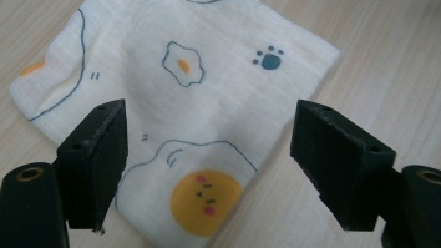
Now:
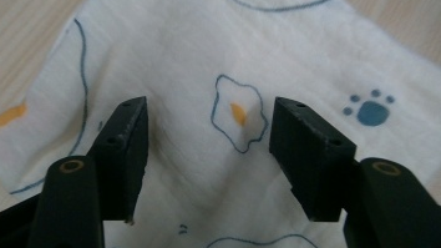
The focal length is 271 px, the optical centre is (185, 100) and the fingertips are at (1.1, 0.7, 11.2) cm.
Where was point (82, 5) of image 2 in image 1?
[83, 1]
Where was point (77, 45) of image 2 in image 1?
[80, 23]
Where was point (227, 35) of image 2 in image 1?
[177, 19]
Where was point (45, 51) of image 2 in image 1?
[61, 26]
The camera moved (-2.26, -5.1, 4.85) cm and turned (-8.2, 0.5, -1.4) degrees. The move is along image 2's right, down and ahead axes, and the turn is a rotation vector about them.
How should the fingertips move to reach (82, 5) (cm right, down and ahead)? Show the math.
Same point in image 1: (83, 1)
Lens distortion: small
Corrected for the turn = (83, 1) rotated by (8.2, -0.5, 1.4) degrees = (76, -49)
Parallax in y = -49 - 5 = -54 px
Pixels from centre = -49 - 100 = -149 px
Depth = (focal length * move down - pixels from centre * move ahead) / parallax = (271 * (-5.1) - (-149) * 4.85) / (-54) = (-1382.1 - (-722.65)) / (-54) = -659.45 / (-54) = 12.2 cm
Right of the camera = (x - centre x) * depth / focal length = (82 - 185) * 12.2 / 271 = -4.6 cm
Down from the camera = (y - centre y) * depth / focal length = (5 - 100) * 12.2 / 271 = -4.3 cm
Offset = (right, down, depth) - fingertips = (-4.6, -4.3, 12.2) - (1.1, 0.7, 11.2) = (-5.7, -5.0, 1.0) cm
Between the fingers? no
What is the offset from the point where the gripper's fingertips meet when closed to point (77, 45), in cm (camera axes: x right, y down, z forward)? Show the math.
Same point in image 1: (80, 23)
Lens distortion: small
Corrected for the turn = (80, 23) rotated by (8.2, -0.5, 1.4) degrees = (74, -24)
Parallax in y = -24 - 45 = -69 px
Pixels from centre = -24 - 100 = -124 px
Depth = (focal length * move down - pixels from centre * move ahead) / parallax = (271 * (-5.1) - (-124) * 4.85) / (-69) = (-1382.1 - (-601.4)) / (-69) = -780.7 / (-69) = 11.3 cm
Right of the camera = (x - centre x) * depth / focal length = (77 - 185) * 11.3 / 271 = -4.5 cm
Down from the camera = (y - centre y) * depth / focal length = (45 - 100) * 11.3 / 271 = -2.3 cm
Offset = (right, down, depth) - fingertips = (-4.5, -2.3, 11.3) - (1.1, 0.7, 11.2) = (-5.6, -3.0, 0.1) cm
Between the fingers? no
